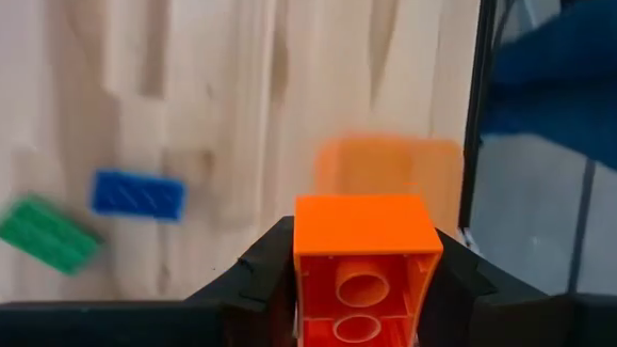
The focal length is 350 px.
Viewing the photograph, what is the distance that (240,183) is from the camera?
31.6cm

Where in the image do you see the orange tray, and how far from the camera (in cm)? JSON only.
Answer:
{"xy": [387, 166], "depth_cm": 36.1}

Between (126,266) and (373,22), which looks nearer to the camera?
(126,266)

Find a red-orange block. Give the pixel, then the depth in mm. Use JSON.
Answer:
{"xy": [368, 231], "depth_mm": 76}

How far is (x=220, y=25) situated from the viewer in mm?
296

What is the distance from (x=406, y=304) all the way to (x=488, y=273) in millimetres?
24

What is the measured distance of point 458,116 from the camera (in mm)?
383

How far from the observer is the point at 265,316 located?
2.42 inches

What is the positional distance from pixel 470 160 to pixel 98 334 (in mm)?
416

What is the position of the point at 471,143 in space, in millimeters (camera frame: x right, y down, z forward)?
(189, -35, 392)

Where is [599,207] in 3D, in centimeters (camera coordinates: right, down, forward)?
(153.3, 18.0, 174.8)

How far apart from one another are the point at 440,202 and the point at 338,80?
0.151m

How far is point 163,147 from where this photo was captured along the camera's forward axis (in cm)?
29.3

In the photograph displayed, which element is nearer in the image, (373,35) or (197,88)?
(197,88)

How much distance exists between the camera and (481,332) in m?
0.058

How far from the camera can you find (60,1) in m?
0.260

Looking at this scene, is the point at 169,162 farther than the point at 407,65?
No

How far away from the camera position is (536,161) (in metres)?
1.628
